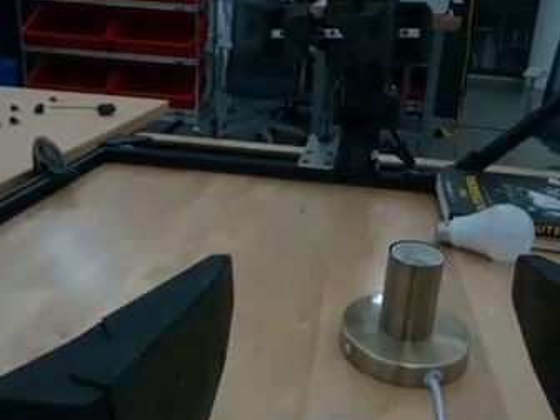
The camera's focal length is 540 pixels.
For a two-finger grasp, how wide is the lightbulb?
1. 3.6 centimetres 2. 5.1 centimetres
2. 5.1 centimetres
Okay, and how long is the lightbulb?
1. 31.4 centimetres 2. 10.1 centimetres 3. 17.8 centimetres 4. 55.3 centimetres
2. 10.1 centimetres
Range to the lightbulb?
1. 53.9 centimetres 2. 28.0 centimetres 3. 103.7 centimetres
1. 53.9 centimetres
